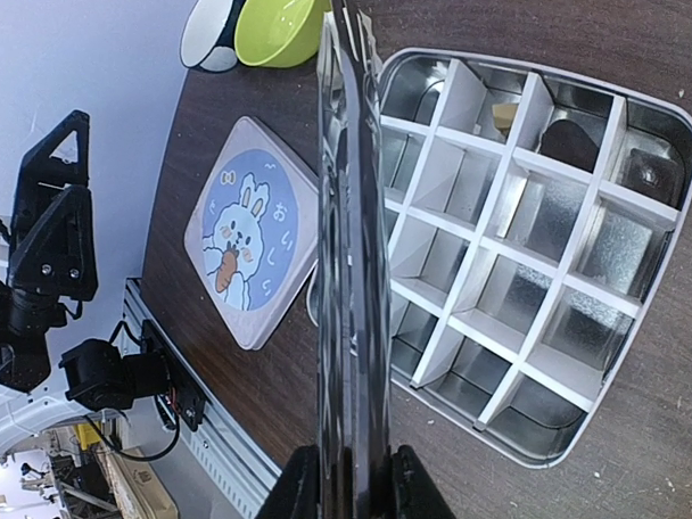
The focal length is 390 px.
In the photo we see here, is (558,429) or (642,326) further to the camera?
(558,429)

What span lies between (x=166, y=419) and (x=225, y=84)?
1.610 ft

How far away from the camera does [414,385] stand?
0.203 metres

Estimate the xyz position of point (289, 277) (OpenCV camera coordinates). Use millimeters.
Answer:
(-49, 15, 331)

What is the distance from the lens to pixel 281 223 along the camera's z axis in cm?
34.1

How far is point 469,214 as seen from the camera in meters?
0.233

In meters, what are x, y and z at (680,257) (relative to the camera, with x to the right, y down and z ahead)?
(0.180, 0.000, 0.154)

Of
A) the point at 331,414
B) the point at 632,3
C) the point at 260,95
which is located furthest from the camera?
the point at 260,95

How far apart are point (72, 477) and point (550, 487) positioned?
4081 mm

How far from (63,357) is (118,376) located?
0.081 metres

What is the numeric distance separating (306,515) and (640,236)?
0.675 ft

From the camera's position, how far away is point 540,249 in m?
0.207

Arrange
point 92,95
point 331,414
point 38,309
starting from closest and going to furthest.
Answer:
point 331,414
point 38,309
point 92,95

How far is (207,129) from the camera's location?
44.5cm

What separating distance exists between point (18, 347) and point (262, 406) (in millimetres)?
254

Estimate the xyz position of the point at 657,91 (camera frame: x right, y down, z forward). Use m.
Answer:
(0.178, -0.096, 0.156)

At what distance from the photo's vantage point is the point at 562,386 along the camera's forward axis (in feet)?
0.504

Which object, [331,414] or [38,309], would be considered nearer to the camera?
[331,414]

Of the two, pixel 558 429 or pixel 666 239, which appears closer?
pixel 666 239

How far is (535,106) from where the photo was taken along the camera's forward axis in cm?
17.1

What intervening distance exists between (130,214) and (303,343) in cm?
43.3

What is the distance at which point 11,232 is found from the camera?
0.722 feet

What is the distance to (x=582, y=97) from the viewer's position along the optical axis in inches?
6.39
